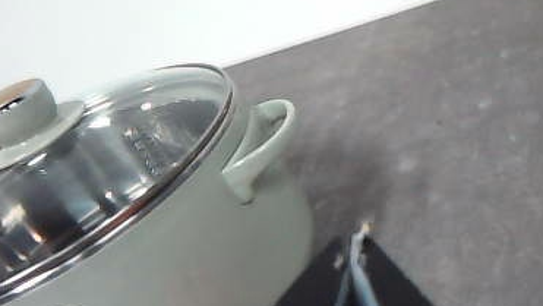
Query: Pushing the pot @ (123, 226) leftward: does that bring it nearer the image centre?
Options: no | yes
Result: no
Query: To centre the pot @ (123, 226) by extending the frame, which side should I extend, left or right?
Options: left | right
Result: left
